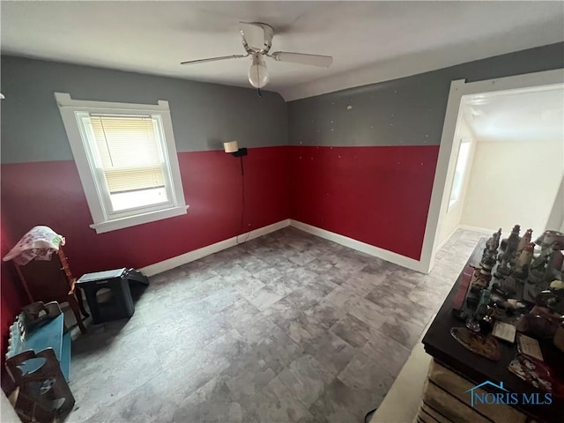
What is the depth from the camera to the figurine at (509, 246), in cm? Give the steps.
Edge pixels: (515, 224), (505, 264)
Physical size across the line of sight ≈ 24.8 cm
Size in the image = √((515 - 505)² + (264 - 224)²) = 41 px
Focal length ≈ 220 px
Depth = focal length × physical size / size in the image = 220 × 24.8 / 41 = 133.1 cm
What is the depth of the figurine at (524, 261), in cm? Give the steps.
Edge pixels: (530, 242), (519, 279)
Physical size across the line of sight ≈ 20.8 cm
Size in the image = √((530 - 519)² + (279 - 242)²) = 39 px
Depth = focal length × physical size / size in the image = 220 × 20.8 / 39 = 117.3 cm
